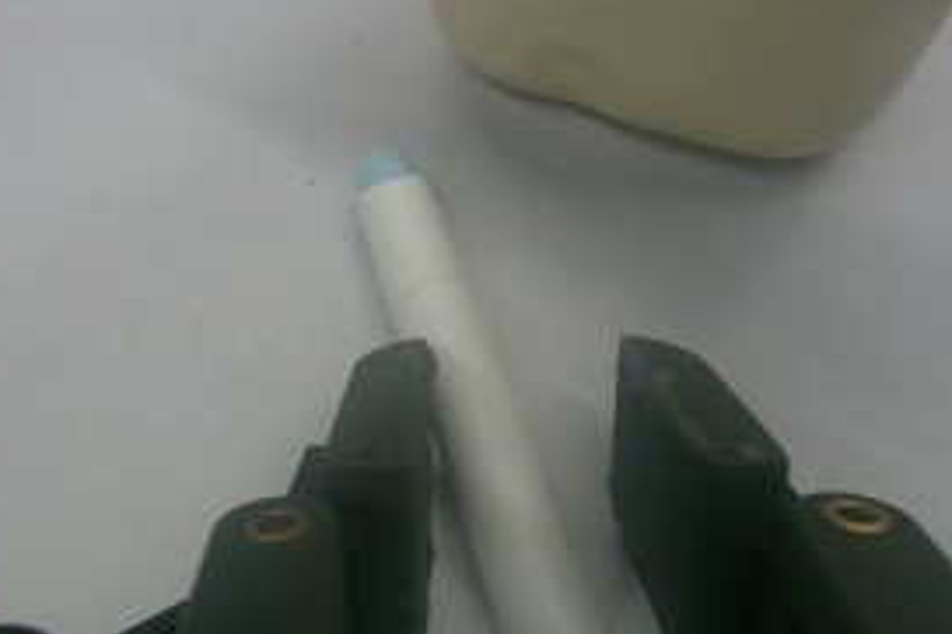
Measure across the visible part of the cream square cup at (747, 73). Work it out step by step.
Physical size ~ 6.5 cm
Opposite edges: (488, 73), (908, 73)
Size in the image = 908 - 488 = 420 px
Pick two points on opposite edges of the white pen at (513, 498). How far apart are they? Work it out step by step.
Physical size ~ 1.0 cm
Opposite edges: (462, 519), (543, 486)
Size in the image = sqrt((543 - 462)**2 + (519 - 486)**2) = 87 px
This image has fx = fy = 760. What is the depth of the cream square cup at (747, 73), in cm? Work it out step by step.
Depth = focal length * physical size / size in the image = 760 * 6.5 / 420 = 11.8 cm
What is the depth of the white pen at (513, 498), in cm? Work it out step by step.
Depth = focal length * physical size / size in the image = 760 * 1.0 / 87 = 8.7 cm
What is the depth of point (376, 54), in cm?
14.7
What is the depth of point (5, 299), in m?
0.126
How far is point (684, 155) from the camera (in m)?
0.135
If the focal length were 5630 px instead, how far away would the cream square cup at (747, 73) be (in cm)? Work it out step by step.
Depth = focal length * physical size / size in the image = 5630 * 6.5 / 420 = 87.1 cm
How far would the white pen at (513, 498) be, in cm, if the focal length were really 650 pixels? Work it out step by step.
Depth = focal length * physical size / size in the image = 650 * 1.0 / 87 = 7.5 cm
